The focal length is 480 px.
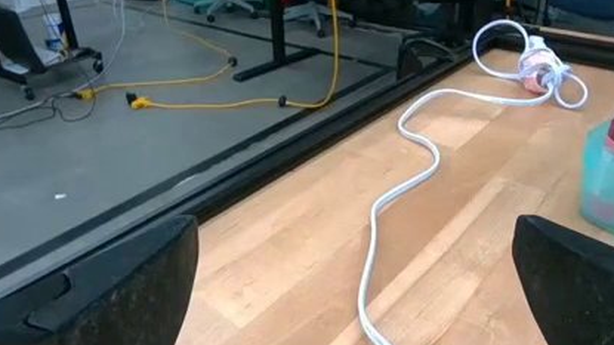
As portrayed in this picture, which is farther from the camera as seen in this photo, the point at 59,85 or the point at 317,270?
the point at 59,85

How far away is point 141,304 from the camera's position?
0.081m

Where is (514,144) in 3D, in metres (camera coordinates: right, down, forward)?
(0.210, -0.029, 0.479)

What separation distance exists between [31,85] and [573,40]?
2940 millimetres

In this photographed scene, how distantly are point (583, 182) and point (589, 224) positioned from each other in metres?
0.036

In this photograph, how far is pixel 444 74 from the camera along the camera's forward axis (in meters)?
0.630

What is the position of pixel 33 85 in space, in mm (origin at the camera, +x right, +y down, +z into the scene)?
(-1619, -518, 2833)

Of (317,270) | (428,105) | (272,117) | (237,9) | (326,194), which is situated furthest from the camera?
(237,9)

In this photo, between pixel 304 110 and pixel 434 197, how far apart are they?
213.3cm

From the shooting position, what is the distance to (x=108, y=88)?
2785 millimetres

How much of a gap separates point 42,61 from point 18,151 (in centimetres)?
77.3

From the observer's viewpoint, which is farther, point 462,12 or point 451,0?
point 462,12

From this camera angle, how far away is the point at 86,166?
6.613 ft

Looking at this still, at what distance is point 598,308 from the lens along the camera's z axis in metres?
0.079

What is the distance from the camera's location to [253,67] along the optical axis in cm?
306.2

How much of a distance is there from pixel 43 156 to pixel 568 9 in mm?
2754

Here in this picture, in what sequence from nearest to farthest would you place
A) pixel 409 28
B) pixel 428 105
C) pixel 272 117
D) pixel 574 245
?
pixel 574 245 < pixel 428 105 < pixel 272 117 < pixel 409 28

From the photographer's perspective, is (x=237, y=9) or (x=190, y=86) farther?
(x=237, y=9)

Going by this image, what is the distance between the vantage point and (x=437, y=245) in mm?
353

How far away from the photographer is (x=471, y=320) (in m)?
0.293

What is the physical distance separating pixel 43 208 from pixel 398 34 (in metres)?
2.748

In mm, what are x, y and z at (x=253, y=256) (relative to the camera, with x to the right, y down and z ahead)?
(-38, 61, 350)

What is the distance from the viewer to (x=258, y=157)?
0.449 metres
